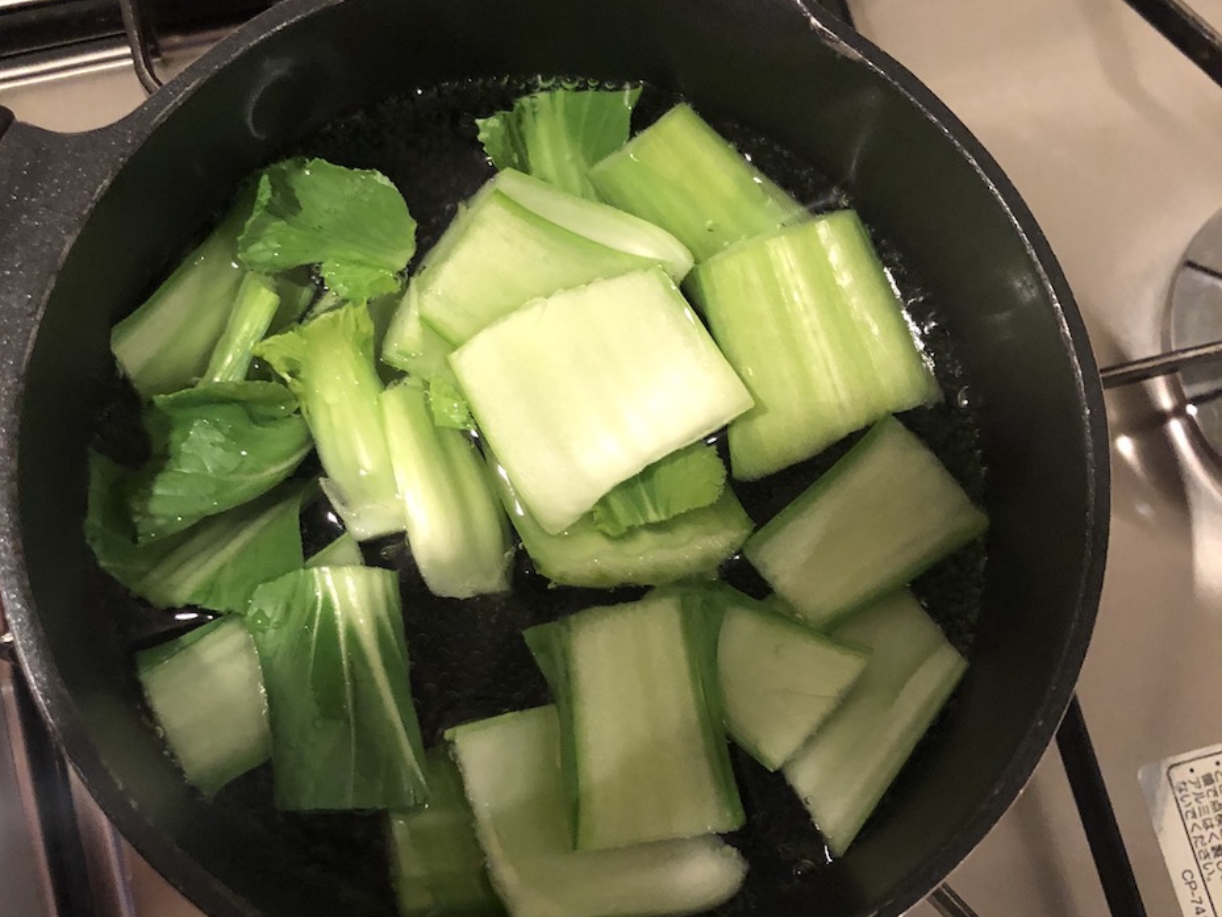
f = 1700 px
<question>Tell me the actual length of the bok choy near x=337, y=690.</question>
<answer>~4 centimeters</answer>
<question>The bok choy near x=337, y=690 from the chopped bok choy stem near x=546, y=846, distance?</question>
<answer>~5 centimeters</answer>
